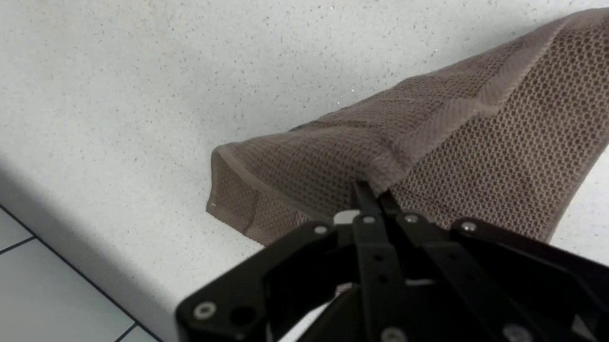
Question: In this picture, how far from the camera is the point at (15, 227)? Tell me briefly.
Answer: Roughly 0.519 meters.

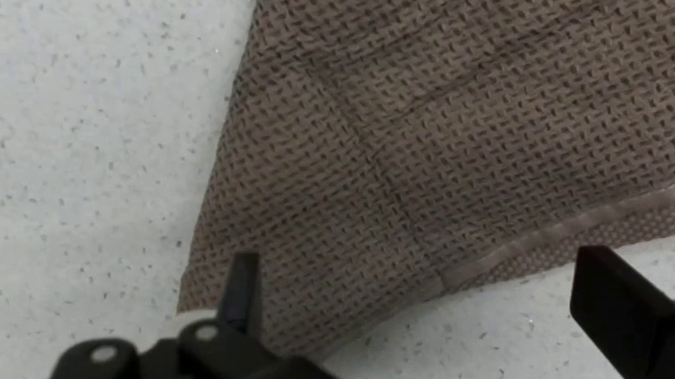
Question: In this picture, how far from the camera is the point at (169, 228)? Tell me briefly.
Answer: Roughly 0.240 meters.

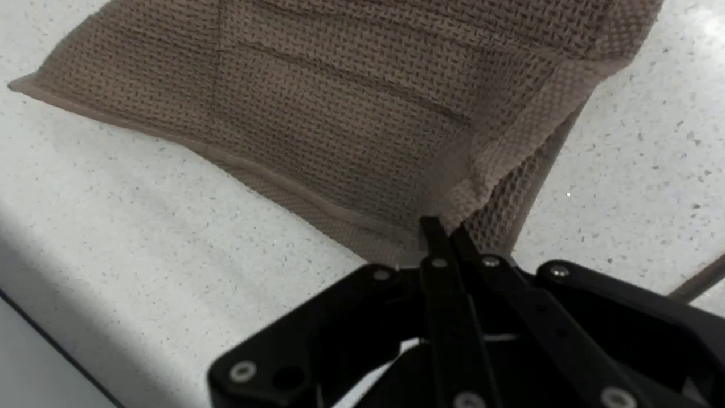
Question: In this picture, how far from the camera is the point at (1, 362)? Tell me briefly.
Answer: Roughly 0.345 meters.

